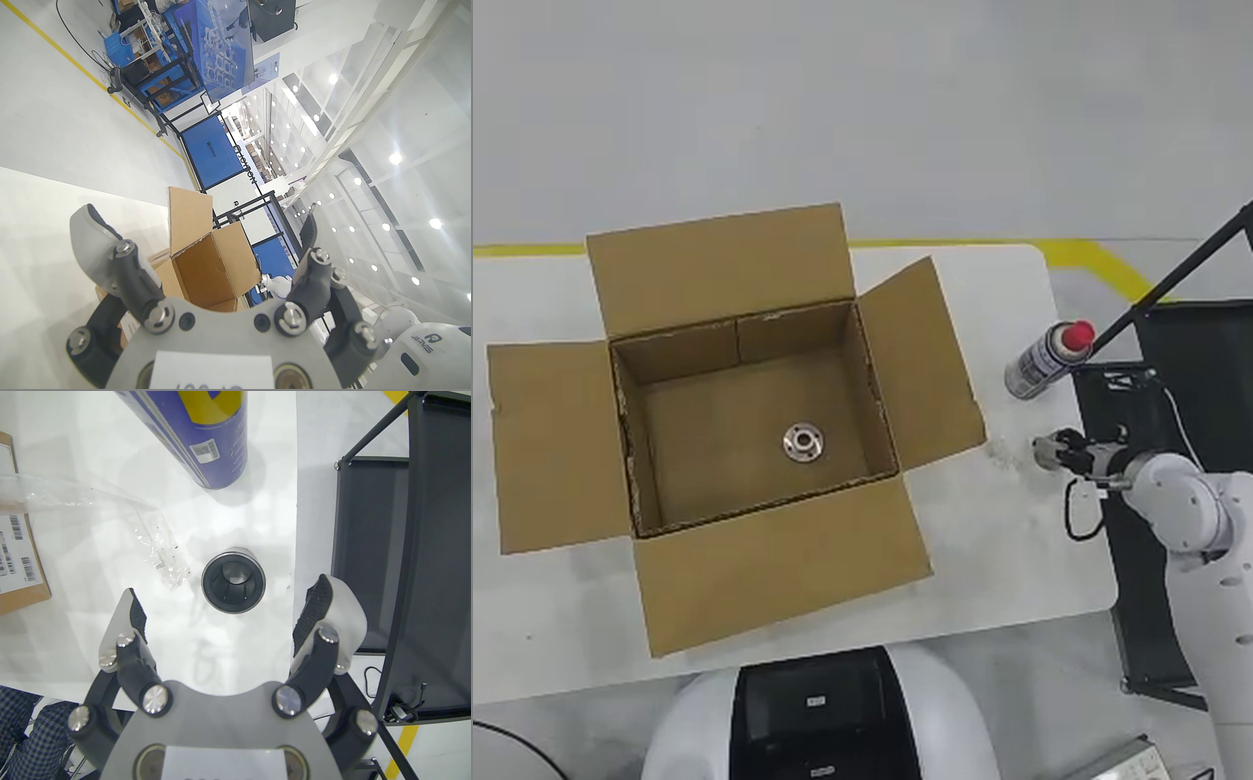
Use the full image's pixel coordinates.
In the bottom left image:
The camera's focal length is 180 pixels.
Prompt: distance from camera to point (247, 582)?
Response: Roughly 5.7 in

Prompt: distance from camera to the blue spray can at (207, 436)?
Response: Roughly 3.7 in

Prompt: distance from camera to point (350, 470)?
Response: Roughly 25.3 in

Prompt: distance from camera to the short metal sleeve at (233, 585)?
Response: Roughly 6.0 in

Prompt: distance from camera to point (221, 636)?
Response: Roughly 9.0 in

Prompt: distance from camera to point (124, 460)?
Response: Roughly 7.7 in

